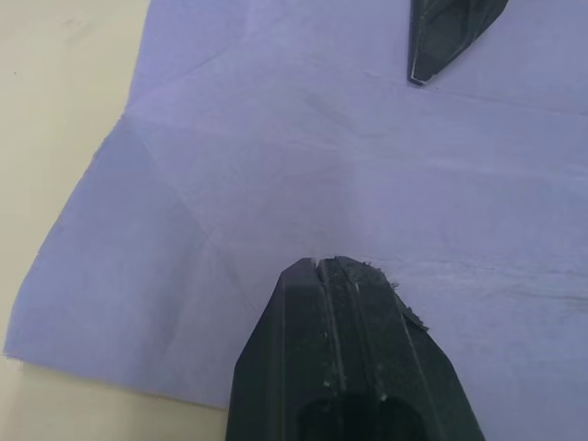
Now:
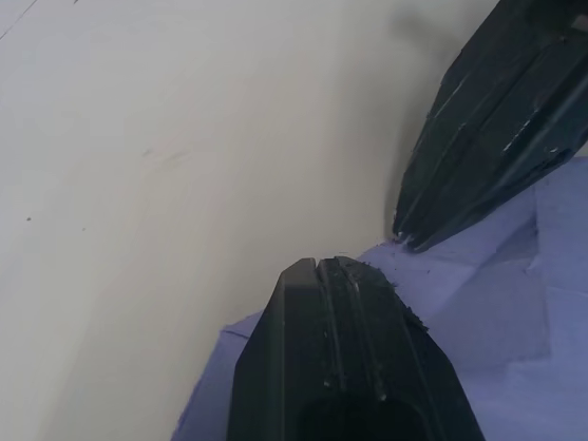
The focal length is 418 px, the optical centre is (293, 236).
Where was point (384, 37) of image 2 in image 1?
out of view
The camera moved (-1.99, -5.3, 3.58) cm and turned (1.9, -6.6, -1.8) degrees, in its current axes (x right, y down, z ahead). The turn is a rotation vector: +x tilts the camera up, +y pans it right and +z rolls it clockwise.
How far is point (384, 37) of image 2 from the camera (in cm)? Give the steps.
Match in image 1: out of view, so can't triangulate
Depth: about 14.2 cm
